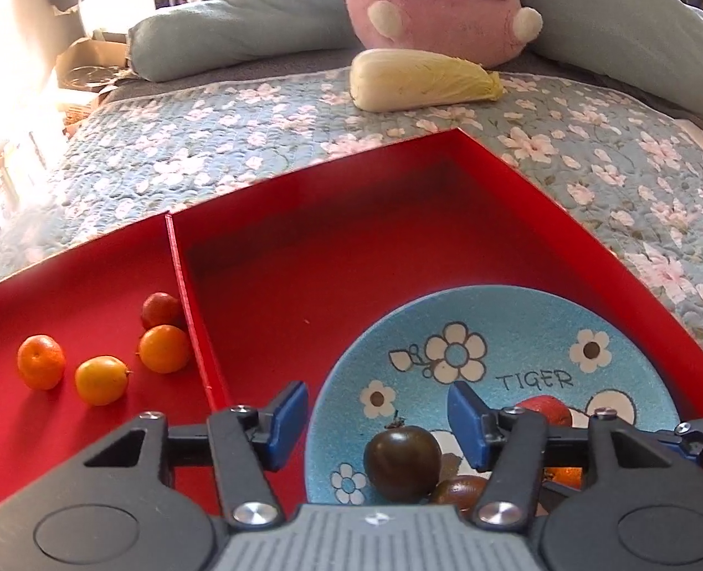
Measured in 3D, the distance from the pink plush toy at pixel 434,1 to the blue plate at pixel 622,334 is 22 inches.
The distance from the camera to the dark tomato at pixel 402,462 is 7 inches.
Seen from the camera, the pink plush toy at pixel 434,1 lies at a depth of 20 inches.
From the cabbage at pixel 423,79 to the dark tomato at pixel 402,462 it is 18 inches.
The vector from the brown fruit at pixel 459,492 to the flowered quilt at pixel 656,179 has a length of 17 inches.
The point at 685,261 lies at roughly 12 inches from the camera.
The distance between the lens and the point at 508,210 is 11 inches.
